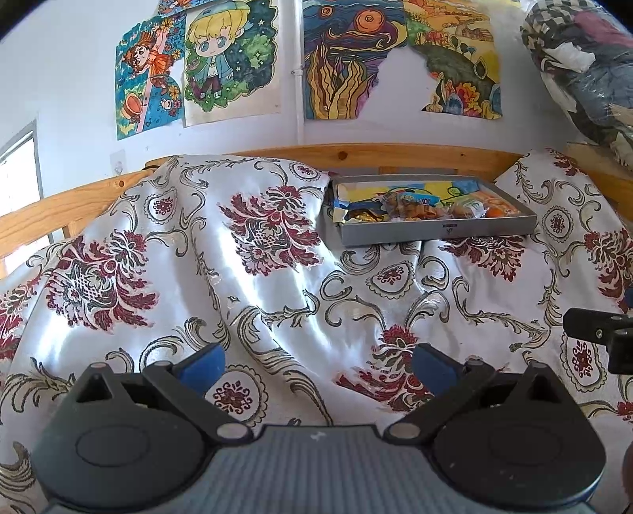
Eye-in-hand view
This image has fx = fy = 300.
The distance from the camera to point 547,221 is 41.5 cm.
The distance from the camera to point 219,258 is 31.8 cm.
The distance from the camera to point 131,70 is 55.5 cm.
The distance from the camera to point 175,310 is 29.2 cm.
The distance from the camera to point 562,301 is 30.7 cm.
